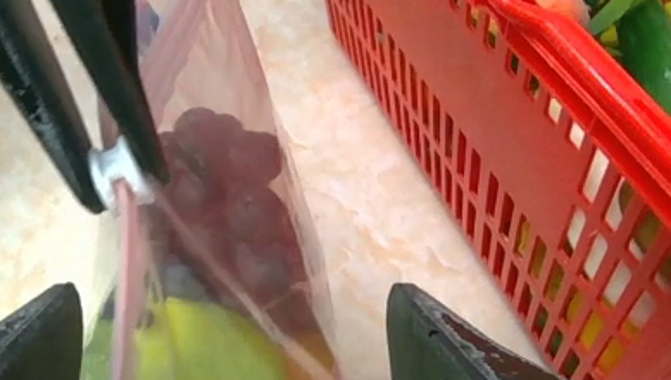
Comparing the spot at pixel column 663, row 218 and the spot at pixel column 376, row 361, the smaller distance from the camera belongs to the spot at pixel column 663, row 218.
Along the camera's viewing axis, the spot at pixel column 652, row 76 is 361 mm out.
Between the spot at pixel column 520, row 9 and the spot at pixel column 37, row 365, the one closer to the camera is the spot at pixel column 37, row 365.
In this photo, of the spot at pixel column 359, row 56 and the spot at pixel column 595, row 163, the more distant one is the spot at pixel column 359, row 56.
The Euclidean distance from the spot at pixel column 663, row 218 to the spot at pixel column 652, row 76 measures 135 mm.
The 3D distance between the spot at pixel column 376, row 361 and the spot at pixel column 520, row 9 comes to 249 mm.
